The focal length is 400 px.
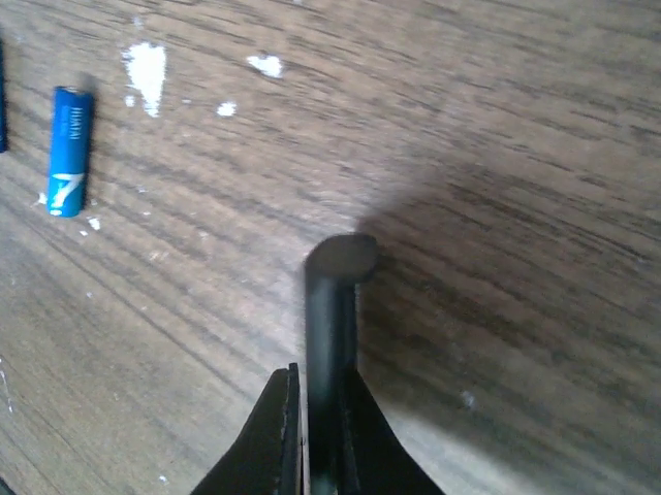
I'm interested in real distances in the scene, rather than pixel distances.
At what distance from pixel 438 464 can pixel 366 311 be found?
0.135 ft

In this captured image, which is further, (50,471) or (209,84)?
(50,471)

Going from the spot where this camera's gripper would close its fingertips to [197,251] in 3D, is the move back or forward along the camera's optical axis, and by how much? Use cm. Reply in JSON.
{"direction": "forward", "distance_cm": 2.7}

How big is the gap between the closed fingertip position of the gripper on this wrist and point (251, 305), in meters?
0.036

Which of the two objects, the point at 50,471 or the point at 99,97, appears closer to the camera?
the point at 99,97

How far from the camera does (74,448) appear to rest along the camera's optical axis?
188mm

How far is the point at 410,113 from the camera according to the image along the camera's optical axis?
8.4cm

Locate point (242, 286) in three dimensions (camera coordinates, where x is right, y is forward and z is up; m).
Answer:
(-0.025, 0.116, -0.011)

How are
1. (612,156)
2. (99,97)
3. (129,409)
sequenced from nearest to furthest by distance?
1. (612,156)
2. (99,97)
3. (129,409)

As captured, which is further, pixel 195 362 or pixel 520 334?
pixel 195 362

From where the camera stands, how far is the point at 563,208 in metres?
0.074

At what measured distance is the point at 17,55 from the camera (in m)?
0.146

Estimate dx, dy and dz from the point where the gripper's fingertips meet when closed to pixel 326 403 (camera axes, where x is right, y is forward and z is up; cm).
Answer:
(-0.2, -1.3, 0.3)

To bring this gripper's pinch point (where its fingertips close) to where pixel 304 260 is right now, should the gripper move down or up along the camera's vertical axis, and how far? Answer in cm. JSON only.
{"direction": "up", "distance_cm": 3.1}

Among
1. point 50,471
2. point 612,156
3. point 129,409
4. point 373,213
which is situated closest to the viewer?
point 612,156

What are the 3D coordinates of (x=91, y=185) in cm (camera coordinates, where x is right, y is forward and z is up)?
(-8.3, 14.1, 2.2)

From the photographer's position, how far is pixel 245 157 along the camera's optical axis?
106 mm

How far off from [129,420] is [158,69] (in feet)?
0.434

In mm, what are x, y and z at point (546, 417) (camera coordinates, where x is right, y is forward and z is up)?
(46, 83, -35)

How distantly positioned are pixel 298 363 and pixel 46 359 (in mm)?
142

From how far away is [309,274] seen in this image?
0.270 ft

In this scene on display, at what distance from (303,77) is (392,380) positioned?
7.6cm

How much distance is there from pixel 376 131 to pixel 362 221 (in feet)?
0.067

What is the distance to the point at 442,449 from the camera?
9.6 cm

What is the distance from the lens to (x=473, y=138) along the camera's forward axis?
79mm

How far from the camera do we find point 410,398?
0.320ft

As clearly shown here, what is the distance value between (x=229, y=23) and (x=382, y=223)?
64mm
